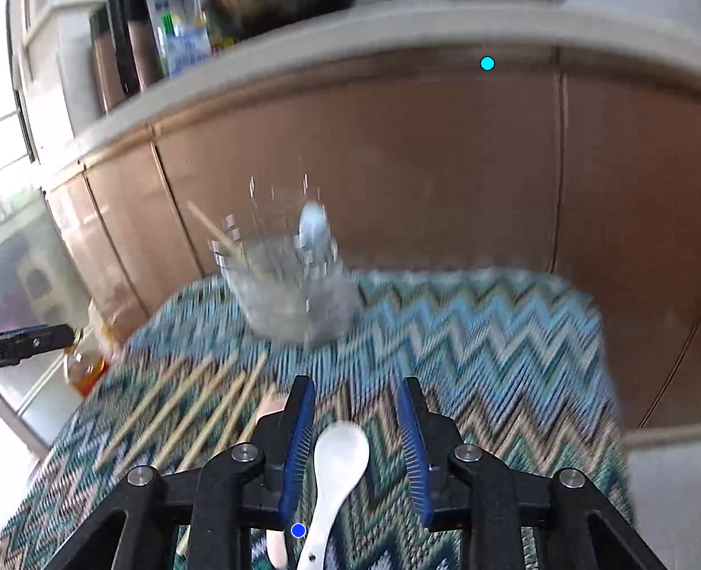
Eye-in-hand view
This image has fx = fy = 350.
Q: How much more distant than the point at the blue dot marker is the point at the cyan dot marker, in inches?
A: 3.2 inches.
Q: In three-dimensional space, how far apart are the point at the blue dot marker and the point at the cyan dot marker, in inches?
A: 18.1 inches.
